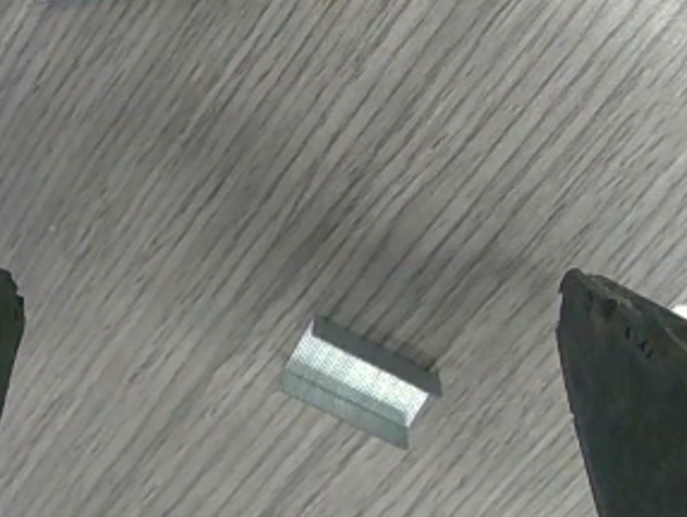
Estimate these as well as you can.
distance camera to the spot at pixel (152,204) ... 16.0 cm
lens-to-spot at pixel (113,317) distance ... 16.9 cm
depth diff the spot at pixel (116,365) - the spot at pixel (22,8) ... 2.5 cm
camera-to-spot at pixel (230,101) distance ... 15.3 cm
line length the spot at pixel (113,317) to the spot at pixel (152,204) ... 2.3 cm
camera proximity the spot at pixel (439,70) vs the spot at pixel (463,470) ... the spot at pixel (439,70)
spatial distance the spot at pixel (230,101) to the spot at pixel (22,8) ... 3.7 cm
